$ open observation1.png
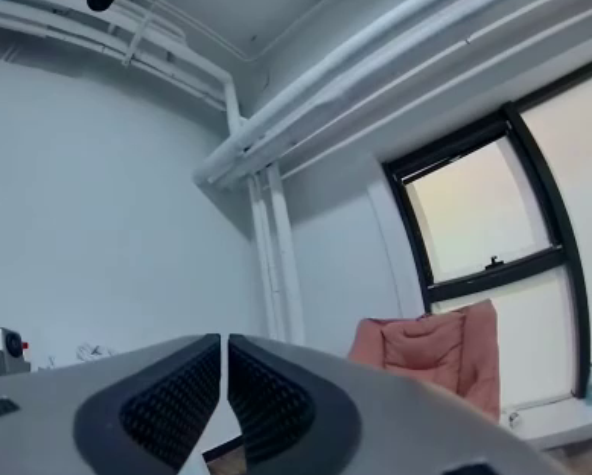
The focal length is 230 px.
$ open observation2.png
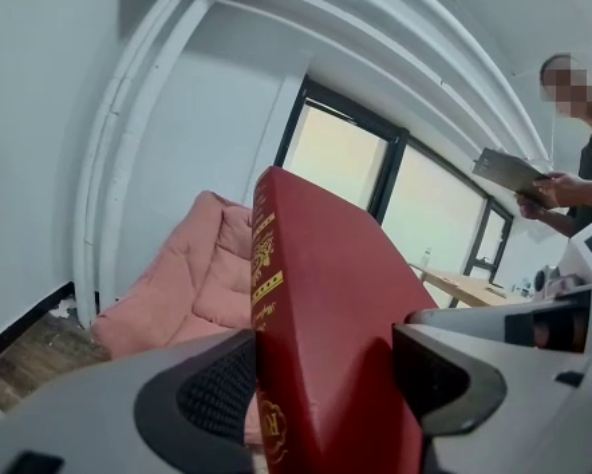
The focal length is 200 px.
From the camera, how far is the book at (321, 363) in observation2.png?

Maybe 9 cm.

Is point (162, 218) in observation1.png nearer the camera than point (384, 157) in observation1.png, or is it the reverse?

That's point (162, 218) in observation1.png.

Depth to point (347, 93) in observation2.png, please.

Depth: 120 cm.

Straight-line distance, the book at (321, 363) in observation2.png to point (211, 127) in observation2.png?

It's about 111 cm.

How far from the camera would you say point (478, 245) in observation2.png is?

The camera is 189 cm from point (478, 245) in observation2.png.

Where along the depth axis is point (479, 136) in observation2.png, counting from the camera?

Estimated at 118 cm.

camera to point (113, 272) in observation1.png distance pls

About 92 cm.

